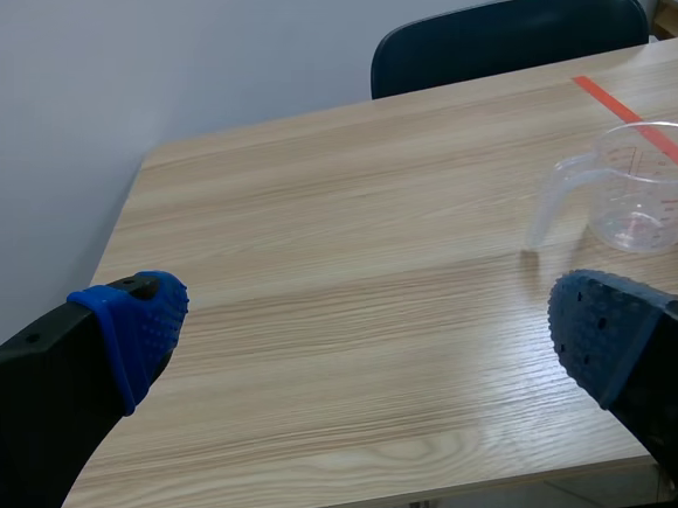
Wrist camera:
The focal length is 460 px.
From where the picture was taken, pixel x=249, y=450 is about 0.326 m away.
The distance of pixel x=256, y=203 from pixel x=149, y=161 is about 0.242 m.
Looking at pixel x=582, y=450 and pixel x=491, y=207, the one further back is pixel x=491, y=207.
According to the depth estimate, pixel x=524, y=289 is 0.400 m from the camera.
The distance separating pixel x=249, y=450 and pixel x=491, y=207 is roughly 0.338 m.
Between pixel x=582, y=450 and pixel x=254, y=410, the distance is 0.231 m.
